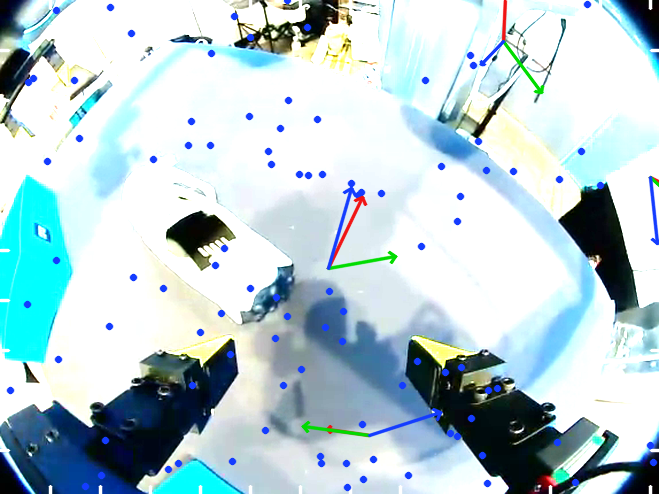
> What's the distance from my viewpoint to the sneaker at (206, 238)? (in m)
About 0.243 meters
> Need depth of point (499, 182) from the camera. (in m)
About 0.316 meters
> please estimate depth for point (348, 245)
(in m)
About 0.284 meters
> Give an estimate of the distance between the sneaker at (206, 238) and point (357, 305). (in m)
About 0.183 meters
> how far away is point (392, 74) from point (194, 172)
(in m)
About 0.641 meters
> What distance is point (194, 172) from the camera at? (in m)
About 0.319 meters
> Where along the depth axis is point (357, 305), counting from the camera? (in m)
About 0.263 meters
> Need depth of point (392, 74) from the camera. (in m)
About 0.593 meters
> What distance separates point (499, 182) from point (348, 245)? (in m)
About 0.280 meters
